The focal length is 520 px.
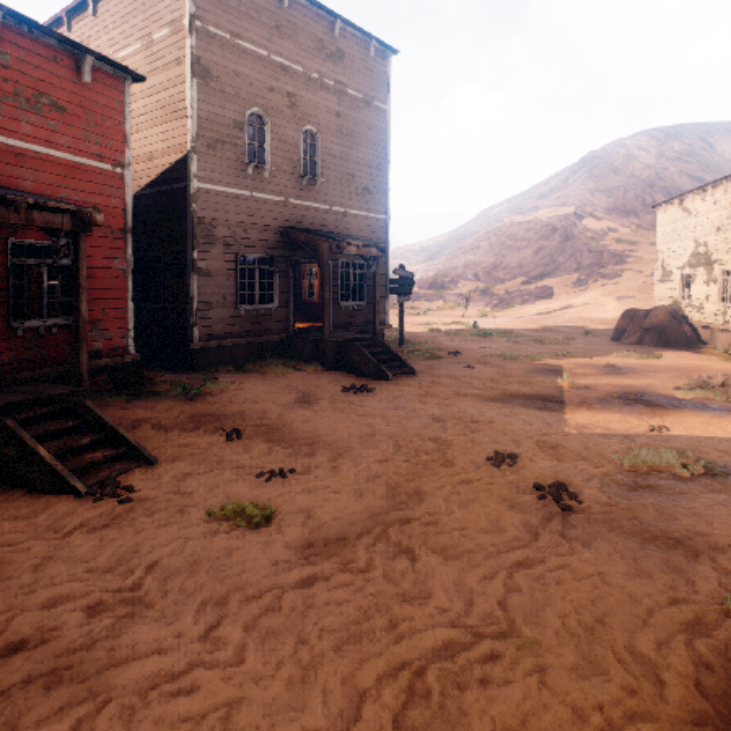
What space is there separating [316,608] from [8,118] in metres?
9.53

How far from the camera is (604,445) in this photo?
329 inches

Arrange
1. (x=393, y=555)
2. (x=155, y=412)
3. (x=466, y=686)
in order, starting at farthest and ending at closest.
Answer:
(x=155, y=412), (x=393, y=555), (x=466, y=686)

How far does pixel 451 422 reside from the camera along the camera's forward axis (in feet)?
32.2

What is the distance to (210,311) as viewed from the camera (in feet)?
45.4

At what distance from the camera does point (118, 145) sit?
11049 millimetres

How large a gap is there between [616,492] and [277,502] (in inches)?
162

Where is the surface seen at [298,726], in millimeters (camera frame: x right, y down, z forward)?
(-368, 2059, 3306)

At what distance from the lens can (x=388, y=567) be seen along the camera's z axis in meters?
4.96

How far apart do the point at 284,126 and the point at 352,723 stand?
14853mm

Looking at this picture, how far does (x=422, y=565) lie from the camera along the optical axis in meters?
4.92

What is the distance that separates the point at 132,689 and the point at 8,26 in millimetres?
10358

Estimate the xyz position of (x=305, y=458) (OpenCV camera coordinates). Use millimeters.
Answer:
(-862, 1327, 7984)

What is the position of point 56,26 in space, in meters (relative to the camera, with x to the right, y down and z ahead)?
(-10.28, -11.32, 16.94)

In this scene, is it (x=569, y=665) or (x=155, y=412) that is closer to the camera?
(x=569, y=665)

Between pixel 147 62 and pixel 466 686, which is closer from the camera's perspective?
pixel 466 686

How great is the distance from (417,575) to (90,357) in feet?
29.2

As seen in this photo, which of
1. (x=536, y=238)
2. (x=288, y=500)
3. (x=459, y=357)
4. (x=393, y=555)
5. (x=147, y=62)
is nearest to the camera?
(x=393, y=555)

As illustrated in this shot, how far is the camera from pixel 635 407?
35.7 ft

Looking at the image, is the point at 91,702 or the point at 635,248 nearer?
the point at 91,702

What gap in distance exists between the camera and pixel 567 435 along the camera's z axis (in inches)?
352

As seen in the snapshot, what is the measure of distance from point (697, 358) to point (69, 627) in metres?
20.2

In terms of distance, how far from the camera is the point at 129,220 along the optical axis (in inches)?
455
